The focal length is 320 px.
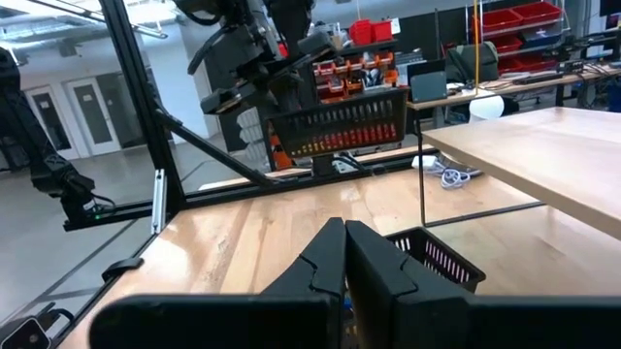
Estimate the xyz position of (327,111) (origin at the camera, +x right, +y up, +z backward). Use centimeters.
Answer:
(1.5, 6.6, -31.9)

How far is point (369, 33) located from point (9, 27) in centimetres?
450.1

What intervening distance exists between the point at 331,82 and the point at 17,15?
4.24 m

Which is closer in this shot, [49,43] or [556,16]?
[556,16]

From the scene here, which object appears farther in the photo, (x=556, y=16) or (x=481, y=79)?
(x=556, y=16)

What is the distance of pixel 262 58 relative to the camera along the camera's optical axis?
370mm

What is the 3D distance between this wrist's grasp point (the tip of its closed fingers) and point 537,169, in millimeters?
218

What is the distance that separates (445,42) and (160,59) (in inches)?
145.25

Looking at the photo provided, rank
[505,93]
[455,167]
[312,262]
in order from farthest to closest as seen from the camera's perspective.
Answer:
1. [505,93]
2. [455,167]
3. [312,262]

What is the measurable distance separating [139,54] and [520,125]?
712mm

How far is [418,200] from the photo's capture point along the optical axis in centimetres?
57.4

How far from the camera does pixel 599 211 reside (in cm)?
17.7

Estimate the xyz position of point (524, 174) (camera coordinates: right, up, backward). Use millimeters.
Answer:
(165, 1, -241)

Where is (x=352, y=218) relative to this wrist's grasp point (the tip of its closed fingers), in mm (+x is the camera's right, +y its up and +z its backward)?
(61, -56, -444)

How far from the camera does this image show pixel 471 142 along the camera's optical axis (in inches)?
13.40

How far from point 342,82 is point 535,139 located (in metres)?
2.02

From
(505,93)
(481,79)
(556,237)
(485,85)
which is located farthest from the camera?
(481,79)

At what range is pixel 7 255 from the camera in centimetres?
280.0

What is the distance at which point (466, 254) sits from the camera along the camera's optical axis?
0.40m

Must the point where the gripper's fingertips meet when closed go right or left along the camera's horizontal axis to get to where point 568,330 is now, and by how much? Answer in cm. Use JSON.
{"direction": "right", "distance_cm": 1.9}

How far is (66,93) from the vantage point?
4067 millimetres

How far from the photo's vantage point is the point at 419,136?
16.89 inches

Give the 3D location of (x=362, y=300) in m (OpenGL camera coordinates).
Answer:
(0.013, -0.031, -0.079)

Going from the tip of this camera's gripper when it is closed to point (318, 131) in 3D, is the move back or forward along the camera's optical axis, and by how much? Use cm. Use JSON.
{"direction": "forward", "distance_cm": 22.0}

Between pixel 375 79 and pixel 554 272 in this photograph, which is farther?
pixel 375 79

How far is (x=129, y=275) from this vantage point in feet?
1.63

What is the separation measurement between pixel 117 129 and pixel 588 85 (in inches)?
203.65
